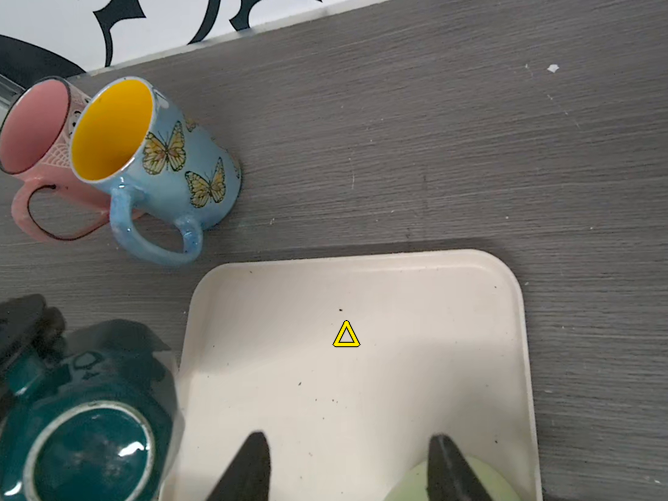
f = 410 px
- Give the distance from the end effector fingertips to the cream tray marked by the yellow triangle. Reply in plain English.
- Measured from the fingertips, the cream tray marked by the yellow triangle is 0.220 m away.
